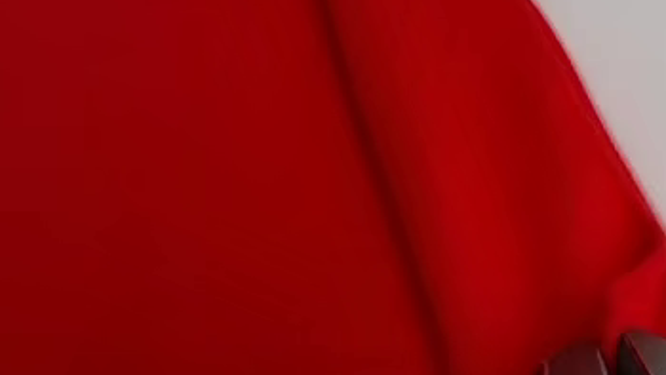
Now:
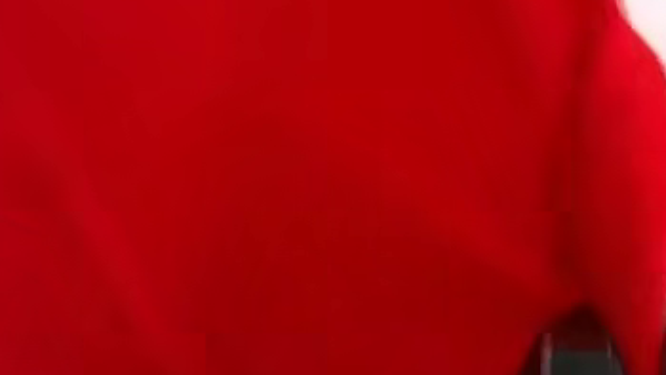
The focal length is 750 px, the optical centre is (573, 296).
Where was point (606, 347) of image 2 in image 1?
on the gripper
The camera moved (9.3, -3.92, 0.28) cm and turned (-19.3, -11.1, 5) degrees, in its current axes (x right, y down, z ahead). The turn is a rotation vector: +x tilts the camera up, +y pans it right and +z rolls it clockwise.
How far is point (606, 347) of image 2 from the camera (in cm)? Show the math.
In image 1: it moves with the camera, so can't triangulate
Depth by eye ≈ 7.1 cm
